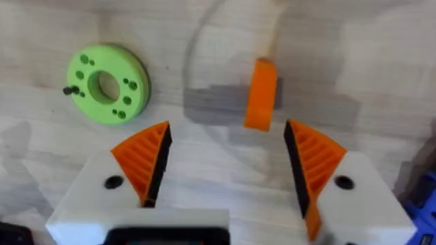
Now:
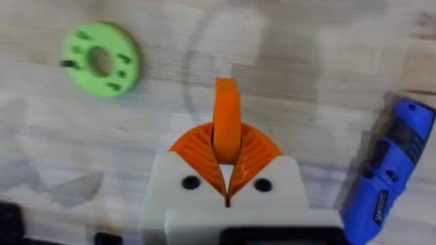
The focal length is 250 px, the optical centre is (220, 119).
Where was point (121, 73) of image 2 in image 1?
[126, 99]
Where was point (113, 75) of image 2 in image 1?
[118, 102]
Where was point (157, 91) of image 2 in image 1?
[167, 116]
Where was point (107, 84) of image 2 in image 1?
[112, 111]
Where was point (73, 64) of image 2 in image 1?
[78, 91]
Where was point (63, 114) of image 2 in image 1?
[68, 140]
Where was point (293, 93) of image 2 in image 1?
[321, 119]
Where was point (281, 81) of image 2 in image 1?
[307, 106]
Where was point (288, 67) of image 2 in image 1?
[315, 91]
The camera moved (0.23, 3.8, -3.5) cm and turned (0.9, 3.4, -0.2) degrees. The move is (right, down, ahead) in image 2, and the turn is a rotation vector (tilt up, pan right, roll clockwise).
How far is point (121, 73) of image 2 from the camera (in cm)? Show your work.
Same point in image 1: (126, 99)
Lens distortion: small
With the camera's turn undone = (126, 99) rotated by (-0.9, -3.4, 0.2) degrees = (109, 102)
Disparity in y = 102 - 73 = 29 px
Pixels from centre = 102 - 119 = -17 px
Depth = (focal length · move down - pixels from centre · move ahead) / disparity = (250 · 3.8 - (-17) · (-3.5)) / 29 = (950 - 59.5) / 29 = 890.5 / 29 = 30.7 cm
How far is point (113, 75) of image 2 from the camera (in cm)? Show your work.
Same point in image 1: (118, 102)
Lens distortion: small
With the camera's turn undone = (118, 102) rotated by (-0.9, -3.4, 0.2) degrees = (100, 105)
Disparity in y = 105 - 75 = 30 px
Pixels from centre = 105 - 119 = -14 px
Depth = (focal length · move down - pixels from centre · move ahead) / disparity = (250 · 3.8 - (-14) · (-3.5)) / 30 = (950 - 49) / 30 = 901 / 30 = 30.0 cm
